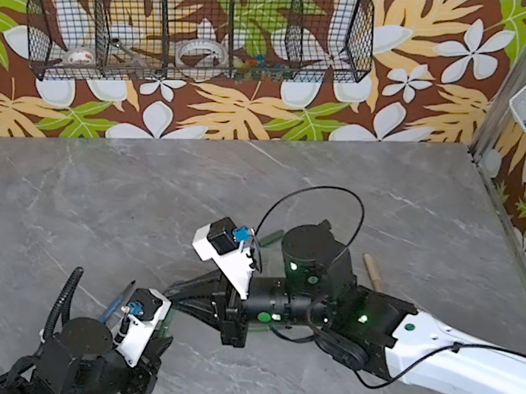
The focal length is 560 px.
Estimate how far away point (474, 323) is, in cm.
96.7
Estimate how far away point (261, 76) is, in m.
0.952
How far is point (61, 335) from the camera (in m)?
0.587
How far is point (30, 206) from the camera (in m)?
1.136
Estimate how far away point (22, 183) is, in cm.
117.3
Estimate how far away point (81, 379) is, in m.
0.594
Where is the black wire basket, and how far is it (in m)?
(128, 17), 1.015 m
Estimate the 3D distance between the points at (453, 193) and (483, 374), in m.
0.741
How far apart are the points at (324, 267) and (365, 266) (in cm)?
50.0
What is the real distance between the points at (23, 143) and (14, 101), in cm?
12.0
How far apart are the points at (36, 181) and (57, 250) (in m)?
0.192
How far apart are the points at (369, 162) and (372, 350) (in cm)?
74.0
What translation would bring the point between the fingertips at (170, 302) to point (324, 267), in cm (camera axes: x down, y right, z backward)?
-6.1, 16.2, 13.9
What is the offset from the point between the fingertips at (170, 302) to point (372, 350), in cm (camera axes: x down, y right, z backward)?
2.4, 21.1, 14.3
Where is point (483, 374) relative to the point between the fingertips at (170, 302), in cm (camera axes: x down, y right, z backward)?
2.7, 28.5, 21.5
